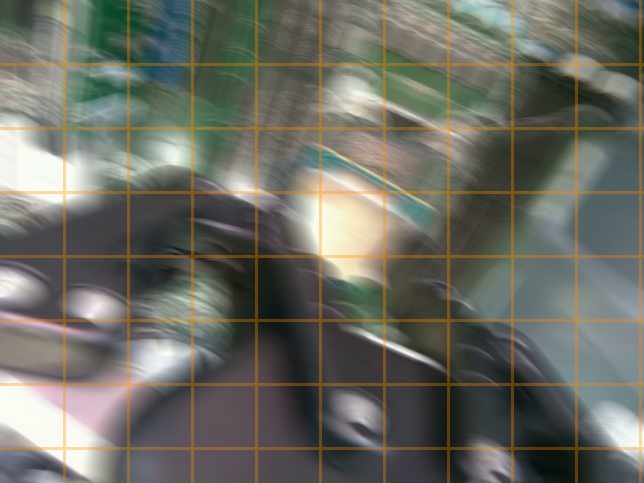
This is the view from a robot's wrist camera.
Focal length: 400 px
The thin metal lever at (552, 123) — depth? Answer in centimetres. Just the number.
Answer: 18.9
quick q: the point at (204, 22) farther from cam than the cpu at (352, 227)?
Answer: Yes
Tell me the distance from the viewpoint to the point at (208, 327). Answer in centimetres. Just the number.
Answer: 25.8
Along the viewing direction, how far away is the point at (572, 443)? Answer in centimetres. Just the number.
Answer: 8.5
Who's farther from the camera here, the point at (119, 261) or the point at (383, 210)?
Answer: point at (383, 210)
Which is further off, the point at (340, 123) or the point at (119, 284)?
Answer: point at (340, 123)
